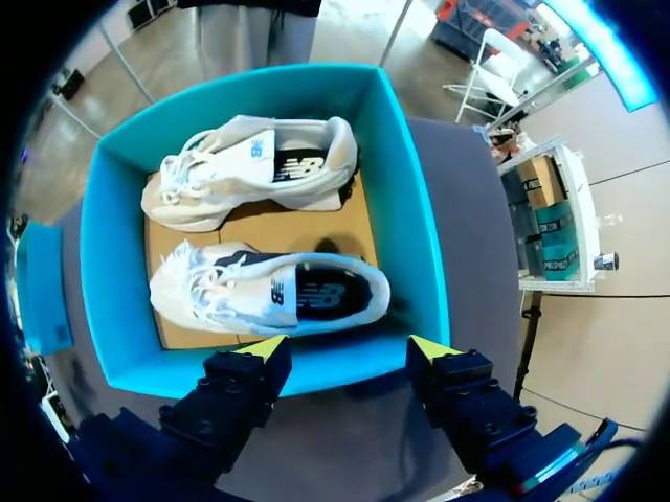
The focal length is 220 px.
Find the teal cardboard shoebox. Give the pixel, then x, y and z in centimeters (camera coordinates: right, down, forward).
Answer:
(416, 229), at (5.9, -2.5, 18.8)

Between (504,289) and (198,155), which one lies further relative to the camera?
(504,289)

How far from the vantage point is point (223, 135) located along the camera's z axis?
177mm

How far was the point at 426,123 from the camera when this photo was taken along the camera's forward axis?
345 millimetres

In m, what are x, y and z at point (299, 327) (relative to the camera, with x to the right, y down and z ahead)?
(-0.042, 0.059, 0.175)

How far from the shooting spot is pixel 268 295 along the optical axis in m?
0.173

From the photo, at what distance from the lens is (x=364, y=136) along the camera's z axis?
0.258 meters

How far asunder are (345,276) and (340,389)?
20.3cm

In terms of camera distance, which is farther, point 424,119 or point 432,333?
point 424,119

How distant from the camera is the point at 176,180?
0.587 feet

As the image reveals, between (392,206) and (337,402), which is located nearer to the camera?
(392,206)

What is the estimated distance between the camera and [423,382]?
0.095 meters

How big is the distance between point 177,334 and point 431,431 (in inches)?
18.79

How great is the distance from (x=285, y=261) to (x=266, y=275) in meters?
0.020

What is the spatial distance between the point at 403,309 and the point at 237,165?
9.19 inches

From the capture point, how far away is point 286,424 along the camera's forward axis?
26.4 centimetres

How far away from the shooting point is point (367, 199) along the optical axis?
29.2cm

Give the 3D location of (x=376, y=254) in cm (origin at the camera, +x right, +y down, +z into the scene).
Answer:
(3.6, -0.4, 29.9)
